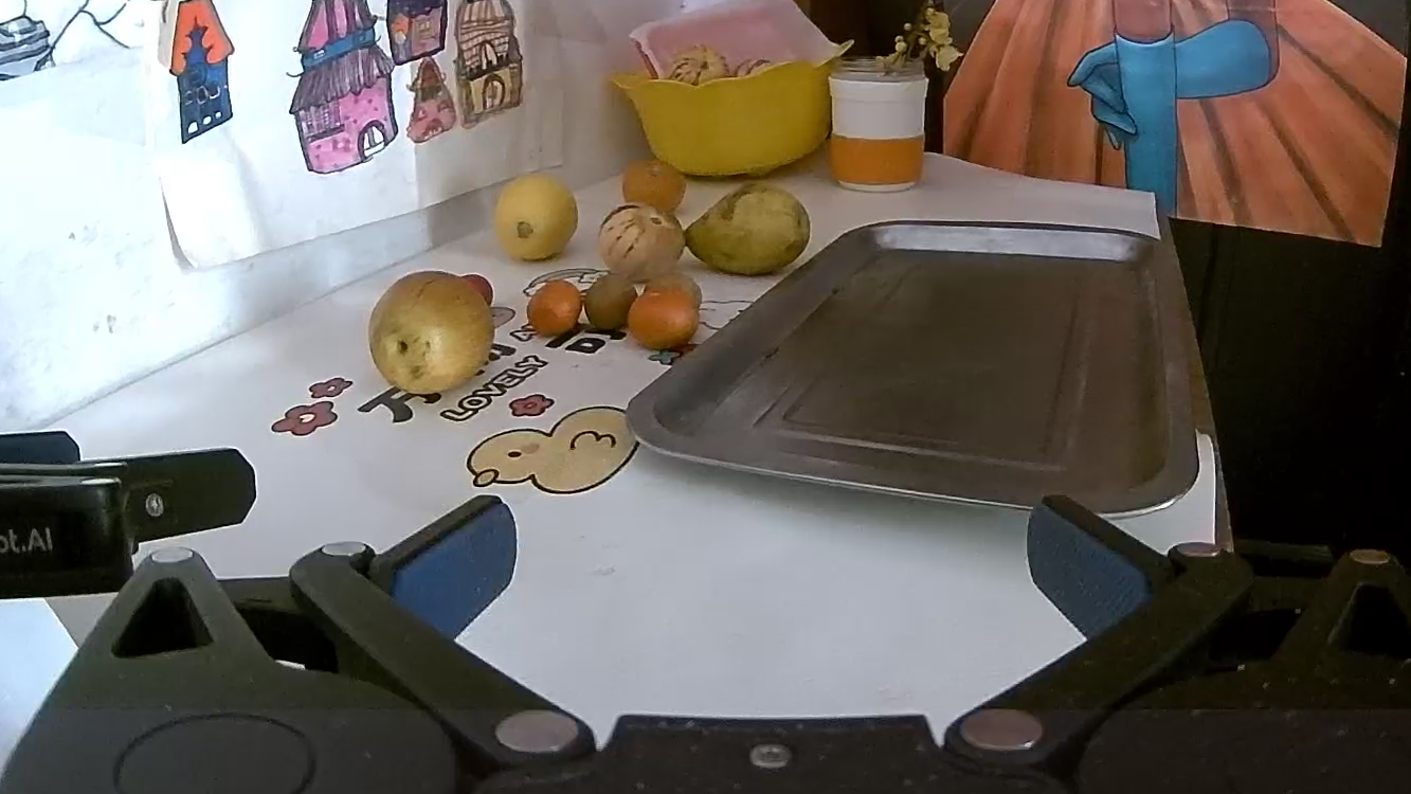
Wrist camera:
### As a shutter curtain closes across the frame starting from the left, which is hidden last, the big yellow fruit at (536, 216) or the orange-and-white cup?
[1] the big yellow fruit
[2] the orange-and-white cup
[2]

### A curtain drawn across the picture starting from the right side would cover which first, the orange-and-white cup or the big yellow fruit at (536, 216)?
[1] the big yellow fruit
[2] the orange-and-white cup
[2]

